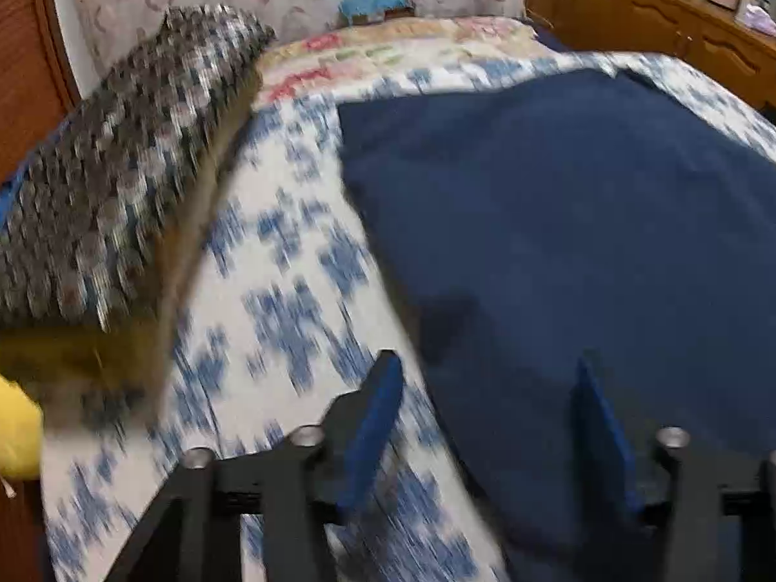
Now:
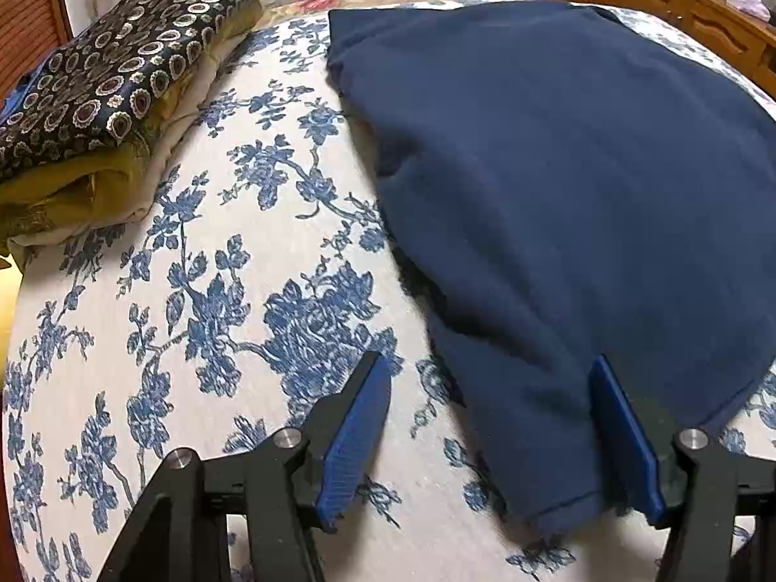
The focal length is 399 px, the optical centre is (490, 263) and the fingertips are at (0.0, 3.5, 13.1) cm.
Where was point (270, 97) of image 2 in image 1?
[280, 215]
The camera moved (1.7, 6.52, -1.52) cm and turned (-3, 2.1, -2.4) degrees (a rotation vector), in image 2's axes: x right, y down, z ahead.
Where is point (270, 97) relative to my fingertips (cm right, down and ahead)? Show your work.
Same point in image 1: (280, 215)
Lens distortion: too large to triangulate
Depth ≈ 21.1 cm
Right of the camera ≈ -14.1 cm
Down from the camera ≈ -10.7 cm
From the fingertips = (right, down, depth) − fingertips = (-14.1, -10.7, 21.1) − (0.0, 3.5, 13.1) = (-14.1, -14.2, 8.0) cm
Would the fingertips close on that exact spot? no
